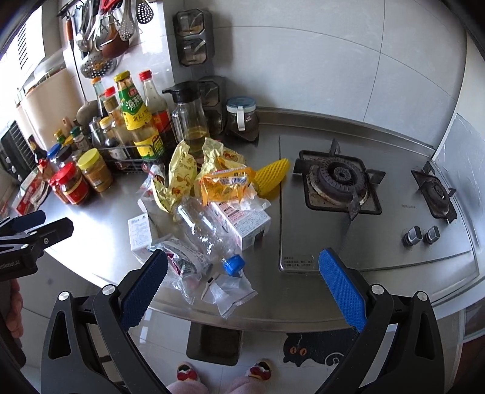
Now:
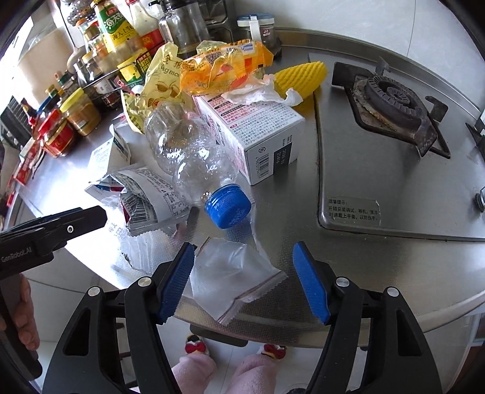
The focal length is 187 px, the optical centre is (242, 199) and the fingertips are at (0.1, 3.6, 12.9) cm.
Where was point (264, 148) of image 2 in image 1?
[251, 235]
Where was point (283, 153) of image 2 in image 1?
[259, 234]
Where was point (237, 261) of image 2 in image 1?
[235, 285]
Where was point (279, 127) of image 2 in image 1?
[258, 225]
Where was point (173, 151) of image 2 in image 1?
[203, 237]
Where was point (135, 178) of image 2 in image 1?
[179, 248]
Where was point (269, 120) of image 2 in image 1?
[253, 220]
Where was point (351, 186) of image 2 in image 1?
[297, 248]
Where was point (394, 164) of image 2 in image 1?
[331, 228]
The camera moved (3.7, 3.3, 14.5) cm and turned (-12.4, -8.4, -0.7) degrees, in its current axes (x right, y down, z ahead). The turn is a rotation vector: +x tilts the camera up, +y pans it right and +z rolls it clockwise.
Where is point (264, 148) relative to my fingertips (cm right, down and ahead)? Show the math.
Same point in image 1: (251, 235)
Lens distortion: small
Corrected for the turn = (251, 235) rotated by (12.4, 8.4, 0.7) degrees = (278, 195)
Disparity in y = 195 - 148 = 47 px
Pixels from centre = 195 - 199 = -4 px
Depth = (focal length * move down - pixels from centre * move ahead) / disparity = (187 * 3.3 - (-4) * 14.5) / 47 = (617.1 - (-58)) / 47 = 675.1 / 47 = 14.4 cm
Right of the camera = (x - centre x) * depth / focal length = (264 - 242) * 14.4 / 187 = 1.7 cm
Down from the camera = (y - centre y) * depth / focal length = (148 - 199) * 14.4 / 187 = -3.9 cm
From the fingertips = (right, down, depth) - fingertips = (1.7, -3.9, 14.4) - (0.1, 3.6, 12.9) = (1.6, -7.5, 1.5) cm
Between the fingers? no
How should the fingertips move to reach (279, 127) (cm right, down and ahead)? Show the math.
Same point in image 1: (258, 225)
Lens distortion: too large to triangulate
Depth by eye ~ 12.9 cm
Right of the camera ~ 2.8 cm
Down from the camera ~ -5.3 cm
From the fingertips = (right, down, depth) - fingertips = (2.8, -5.3, 12.9) - (0.1, 3.6, 12.9) = (2.7, -8.9, 0.0) cm
Between the fingers? no
